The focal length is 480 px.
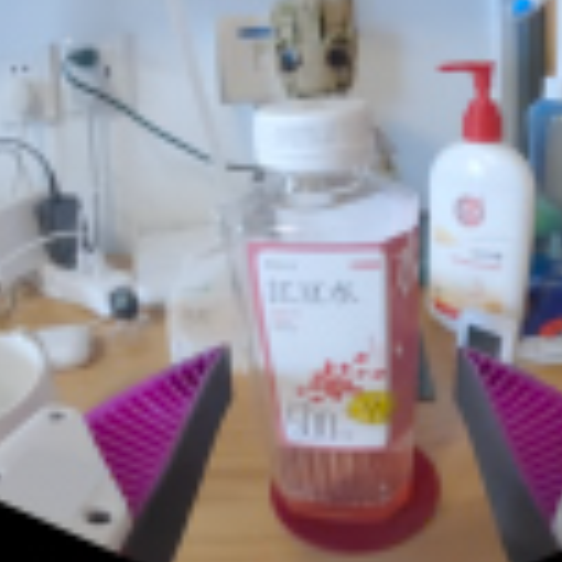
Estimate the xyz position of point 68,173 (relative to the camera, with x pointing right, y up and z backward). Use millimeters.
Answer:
(-240, 107, -496)

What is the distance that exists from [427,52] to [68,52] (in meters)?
0.387

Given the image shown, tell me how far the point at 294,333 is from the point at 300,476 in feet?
0.278

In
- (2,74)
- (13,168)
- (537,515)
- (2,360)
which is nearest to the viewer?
(537,515)

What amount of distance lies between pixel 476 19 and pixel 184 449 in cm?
51.2

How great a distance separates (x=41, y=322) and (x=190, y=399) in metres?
0.341

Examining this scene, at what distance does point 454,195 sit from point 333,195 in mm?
174

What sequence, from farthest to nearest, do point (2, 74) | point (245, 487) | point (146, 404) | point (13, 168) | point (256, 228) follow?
point (13, 168), point (2, 74), point (245, 487), point (256, 228), point (146, 404)

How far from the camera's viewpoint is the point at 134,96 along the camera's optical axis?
1.511 ft

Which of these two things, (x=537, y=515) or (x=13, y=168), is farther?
(x=13, y=168)

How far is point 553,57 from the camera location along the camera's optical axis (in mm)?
400

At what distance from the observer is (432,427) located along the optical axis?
0.878ft

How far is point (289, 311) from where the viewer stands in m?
0.154

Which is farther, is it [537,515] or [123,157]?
[123,157]

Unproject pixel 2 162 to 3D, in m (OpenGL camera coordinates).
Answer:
(-0.330, 0.116, -0.485)

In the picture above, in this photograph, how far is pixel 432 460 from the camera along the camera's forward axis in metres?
0.246

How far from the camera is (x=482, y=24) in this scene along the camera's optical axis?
438 millimetres

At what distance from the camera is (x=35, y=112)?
0.459 m

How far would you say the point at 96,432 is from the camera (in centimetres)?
10.7

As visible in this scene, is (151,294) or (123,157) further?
(123,157)

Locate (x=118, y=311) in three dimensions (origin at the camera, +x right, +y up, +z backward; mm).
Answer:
(-134, -30, -385)

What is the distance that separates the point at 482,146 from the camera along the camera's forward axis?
0.271 metres

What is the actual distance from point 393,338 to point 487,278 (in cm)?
17.9
